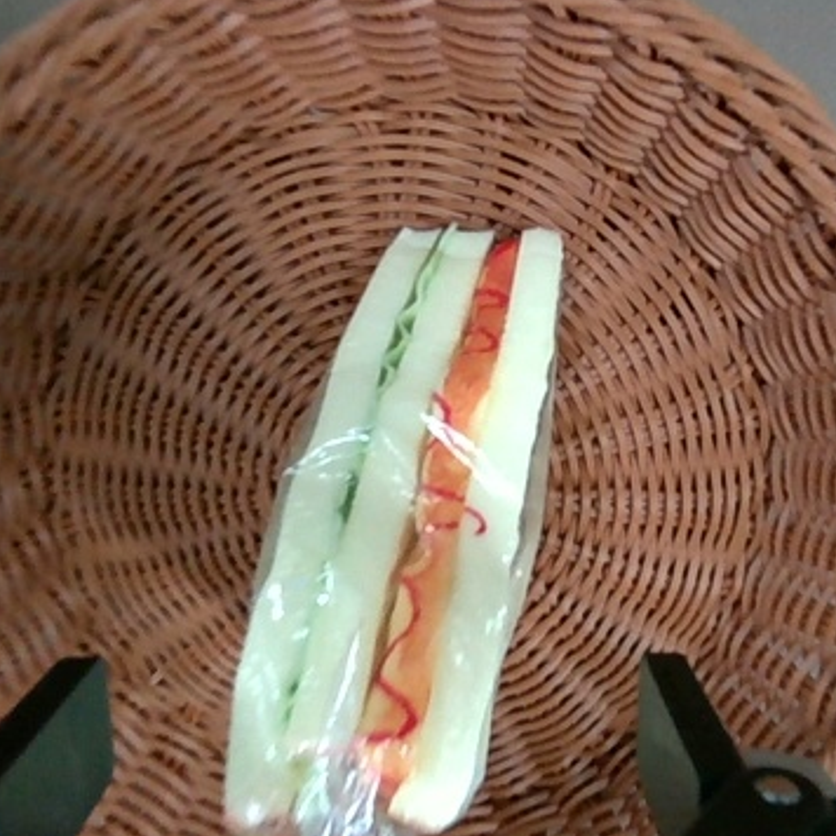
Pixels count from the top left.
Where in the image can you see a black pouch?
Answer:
I'd need a view that shows the black pouch, and this one doesn't.
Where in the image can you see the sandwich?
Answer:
(407, 550)
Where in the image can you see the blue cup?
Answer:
I don't see the blue cup anywhere in the frame.
